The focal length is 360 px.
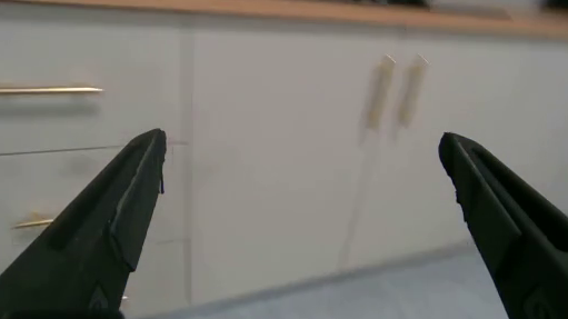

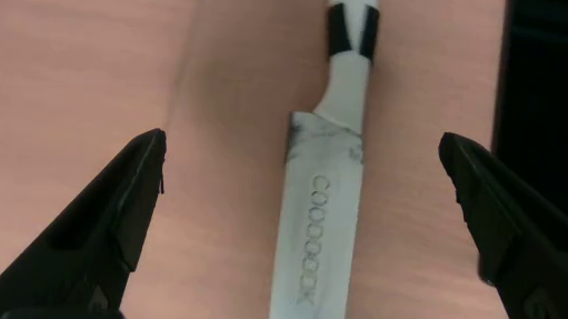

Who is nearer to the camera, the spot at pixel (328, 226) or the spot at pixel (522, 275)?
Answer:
the spot at pixel (522, 275)
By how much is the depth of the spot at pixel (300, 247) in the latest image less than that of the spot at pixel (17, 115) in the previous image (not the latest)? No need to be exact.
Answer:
331 millimetres
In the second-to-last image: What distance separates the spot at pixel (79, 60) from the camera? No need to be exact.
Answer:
about 541 millimetres
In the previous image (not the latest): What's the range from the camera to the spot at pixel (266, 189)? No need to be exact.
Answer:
about 846 millimetres
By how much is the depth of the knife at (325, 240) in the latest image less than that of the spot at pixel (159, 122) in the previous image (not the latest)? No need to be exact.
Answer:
437 millimetres
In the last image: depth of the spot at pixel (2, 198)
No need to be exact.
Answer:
about 220 millimetres
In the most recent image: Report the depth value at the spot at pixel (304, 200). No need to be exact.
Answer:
about 217 millimetres
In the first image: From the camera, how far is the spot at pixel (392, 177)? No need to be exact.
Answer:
about 983 millimetres
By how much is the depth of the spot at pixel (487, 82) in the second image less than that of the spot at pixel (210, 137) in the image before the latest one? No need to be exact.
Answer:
468 millimetres
